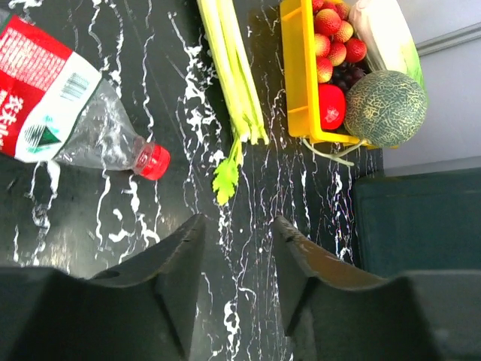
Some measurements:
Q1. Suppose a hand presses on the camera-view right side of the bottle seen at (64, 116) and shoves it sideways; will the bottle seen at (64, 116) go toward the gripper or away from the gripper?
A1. Away from the gripper.

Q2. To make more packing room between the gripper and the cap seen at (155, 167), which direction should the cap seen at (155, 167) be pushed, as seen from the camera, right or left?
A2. Left.

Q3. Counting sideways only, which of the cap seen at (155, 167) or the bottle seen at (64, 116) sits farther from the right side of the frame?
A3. The bottle.

